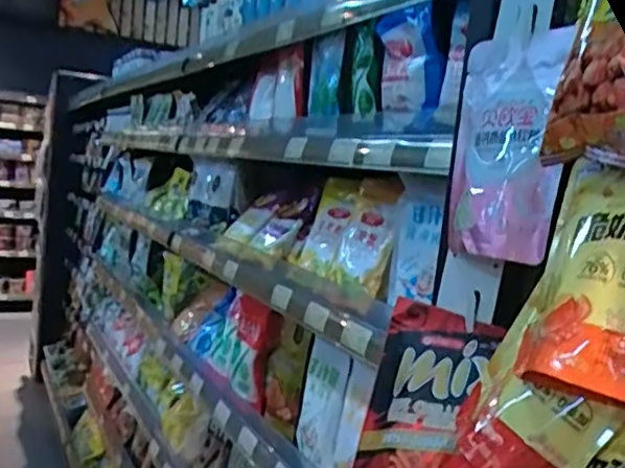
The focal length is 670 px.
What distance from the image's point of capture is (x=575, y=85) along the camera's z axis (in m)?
0.42

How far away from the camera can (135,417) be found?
8.574 ft

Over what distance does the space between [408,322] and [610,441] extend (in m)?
0.21

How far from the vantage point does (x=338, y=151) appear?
101.1cm

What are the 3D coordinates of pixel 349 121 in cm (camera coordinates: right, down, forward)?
(5.7, -17.4, 103.4)

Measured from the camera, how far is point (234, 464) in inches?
56.34

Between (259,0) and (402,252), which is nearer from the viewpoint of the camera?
(402,252)

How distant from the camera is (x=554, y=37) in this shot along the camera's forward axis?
1.672 ft

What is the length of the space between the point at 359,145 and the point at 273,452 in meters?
0.58

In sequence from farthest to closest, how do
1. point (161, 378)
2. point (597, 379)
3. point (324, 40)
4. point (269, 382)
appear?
point (161, 378) → point (269, 382) → point (324, 40) → point (597, 379)

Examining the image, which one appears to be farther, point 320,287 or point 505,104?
point 320,287

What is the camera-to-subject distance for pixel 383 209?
1.03 m

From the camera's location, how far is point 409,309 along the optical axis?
0.58 meters

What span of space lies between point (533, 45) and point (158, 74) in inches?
74.98

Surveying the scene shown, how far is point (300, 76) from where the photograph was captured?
123.3 cm

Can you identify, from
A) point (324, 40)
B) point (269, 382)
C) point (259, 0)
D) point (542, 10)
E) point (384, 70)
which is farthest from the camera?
point (259, 0)

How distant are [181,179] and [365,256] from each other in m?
1.28

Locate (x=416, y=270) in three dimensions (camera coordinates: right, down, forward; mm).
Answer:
(145, 50, 934)

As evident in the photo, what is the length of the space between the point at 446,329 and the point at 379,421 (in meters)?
0.10

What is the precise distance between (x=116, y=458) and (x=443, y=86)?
236.1cm

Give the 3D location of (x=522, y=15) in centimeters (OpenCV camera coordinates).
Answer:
(16.5, -17.2, 52.7)

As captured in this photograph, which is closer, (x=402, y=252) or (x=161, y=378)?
(x=402, y=252)

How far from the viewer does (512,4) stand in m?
0.53
